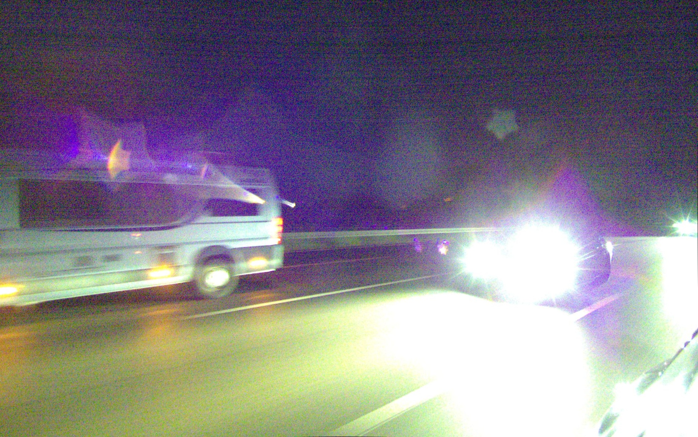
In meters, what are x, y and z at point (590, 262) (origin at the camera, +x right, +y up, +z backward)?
(5.32, -0.99, -7.79)

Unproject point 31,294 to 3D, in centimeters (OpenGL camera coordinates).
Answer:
(-432, -106, -499)

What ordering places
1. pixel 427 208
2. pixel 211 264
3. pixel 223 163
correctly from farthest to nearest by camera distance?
pixel 427 208 > pixel 223 163 > pixel 211 264

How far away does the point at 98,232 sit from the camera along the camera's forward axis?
551cm

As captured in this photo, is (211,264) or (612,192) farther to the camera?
(612,192)

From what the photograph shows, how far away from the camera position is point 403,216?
30196 mm

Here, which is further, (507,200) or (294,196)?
(507,200)

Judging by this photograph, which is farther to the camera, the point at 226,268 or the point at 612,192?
the point at 612,192

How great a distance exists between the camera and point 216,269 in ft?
21.8

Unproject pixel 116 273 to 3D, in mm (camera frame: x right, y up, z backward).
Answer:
(-3562, -883, -5633)

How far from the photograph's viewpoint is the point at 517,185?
130ft

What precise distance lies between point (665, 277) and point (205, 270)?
1098 cm

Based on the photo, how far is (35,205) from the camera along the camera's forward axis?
5.02m

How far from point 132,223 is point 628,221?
7754 centimetres

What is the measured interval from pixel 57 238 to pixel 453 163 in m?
33.9

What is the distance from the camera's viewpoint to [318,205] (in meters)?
25.9

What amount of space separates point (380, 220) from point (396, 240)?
2480 millimetres

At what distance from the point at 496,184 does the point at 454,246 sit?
84.5ft

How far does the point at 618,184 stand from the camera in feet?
208

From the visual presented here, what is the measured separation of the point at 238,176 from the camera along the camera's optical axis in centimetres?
704

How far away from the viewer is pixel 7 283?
4.91 meters

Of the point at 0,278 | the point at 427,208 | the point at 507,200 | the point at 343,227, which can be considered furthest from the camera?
the point at 507,200

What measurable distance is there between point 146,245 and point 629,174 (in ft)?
266
